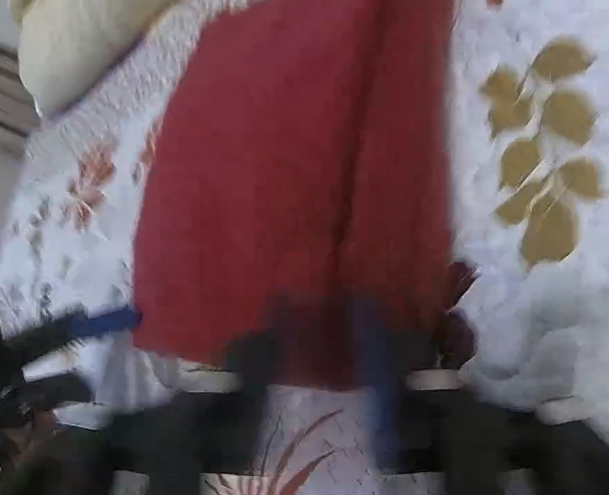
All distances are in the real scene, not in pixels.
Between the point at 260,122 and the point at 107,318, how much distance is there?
19.5 cm

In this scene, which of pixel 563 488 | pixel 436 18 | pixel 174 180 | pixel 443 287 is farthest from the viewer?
pixel 174 180

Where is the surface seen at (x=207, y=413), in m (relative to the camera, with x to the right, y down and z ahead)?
(-0.019, 0.033, 0.077)

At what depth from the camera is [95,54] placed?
0.653 meters

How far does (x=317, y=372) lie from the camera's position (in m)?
0.164

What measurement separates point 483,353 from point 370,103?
125 mm

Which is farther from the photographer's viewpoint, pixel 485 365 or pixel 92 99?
pixel 92 99

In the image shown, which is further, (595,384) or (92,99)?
(92,99)

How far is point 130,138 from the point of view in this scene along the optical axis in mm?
501

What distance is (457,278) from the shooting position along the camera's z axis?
136 mm

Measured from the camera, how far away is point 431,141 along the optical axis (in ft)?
0.528

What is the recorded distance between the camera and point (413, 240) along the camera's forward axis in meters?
0.154

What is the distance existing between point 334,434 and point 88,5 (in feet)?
2.363

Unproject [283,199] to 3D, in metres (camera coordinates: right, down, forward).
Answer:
(-0.010, -0.023, 0.202)

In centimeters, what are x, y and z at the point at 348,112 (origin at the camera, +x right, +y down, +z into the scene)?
(2.0, -6.3, 18.9)

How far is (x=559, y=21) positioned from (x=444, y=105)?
60 mm

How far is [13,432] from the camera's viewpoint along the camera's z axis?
0.841 ft

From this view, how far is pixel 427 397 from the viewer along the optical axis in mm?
82

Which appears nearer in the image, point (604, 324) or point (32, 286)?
point (604, 324)

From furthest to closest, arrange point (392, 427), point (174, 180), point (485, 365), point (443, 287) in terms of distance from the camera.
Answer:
point (174, 180), point (443, 287), point (485, 365), point (392, 427)

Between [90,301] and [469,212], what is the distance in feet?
1.476

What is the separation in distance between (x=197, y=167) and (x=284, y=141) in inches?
3.54

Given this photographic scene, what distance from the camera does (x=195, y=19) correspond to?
46.3cm
